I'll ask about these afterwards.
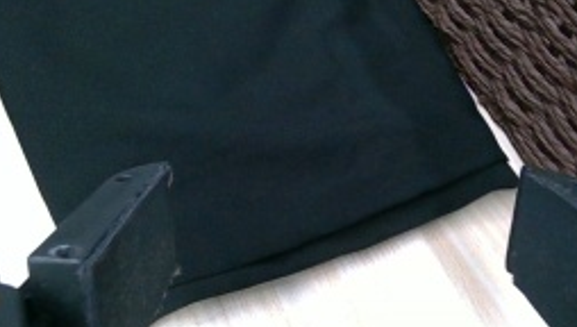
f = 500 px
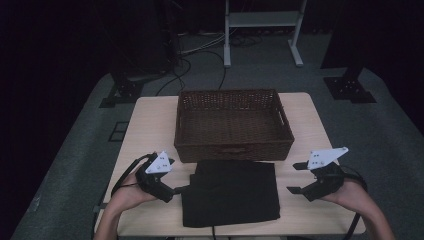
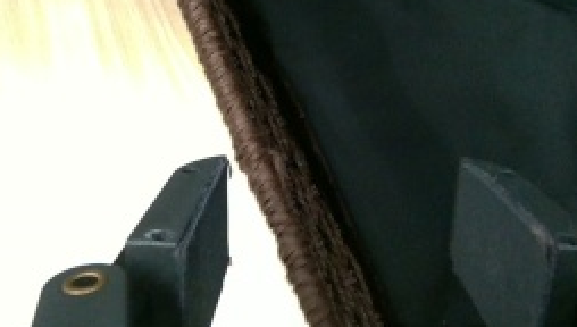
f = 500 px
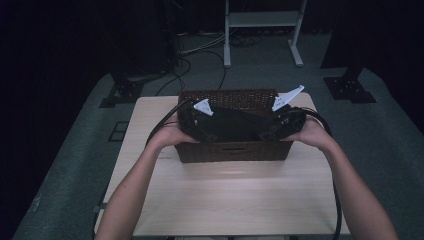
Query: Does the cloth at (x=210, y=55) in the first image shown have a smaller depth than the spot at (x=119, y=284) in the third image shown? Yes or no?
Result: no
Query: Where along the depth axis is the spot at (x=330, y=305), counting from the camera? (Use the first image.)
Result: 207 mm
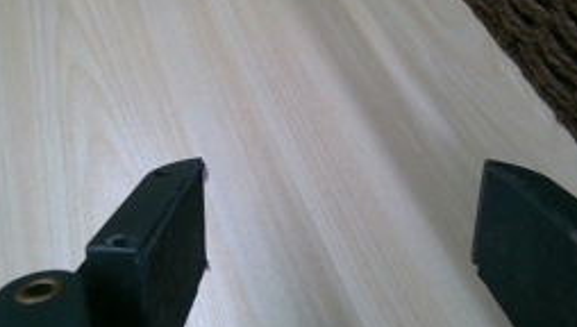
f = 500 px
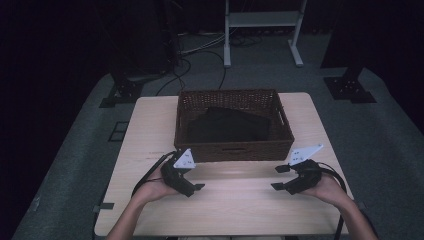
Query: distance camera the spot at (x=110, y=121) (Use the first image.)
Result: 210 mm
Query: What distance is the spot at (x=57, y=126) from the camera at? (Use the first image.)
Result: 209 mm
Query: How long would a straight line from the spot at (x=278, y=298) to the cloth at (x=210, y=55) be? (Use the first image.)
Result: 111 mm
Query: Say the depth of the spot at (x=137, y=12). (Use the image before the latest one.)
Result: 242 mm
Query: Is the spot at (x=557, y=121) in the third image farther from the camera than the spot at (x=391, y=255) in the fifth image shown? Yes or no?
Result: yes
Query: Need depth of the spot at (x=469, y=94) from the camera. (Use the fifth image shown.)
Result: 200 mm
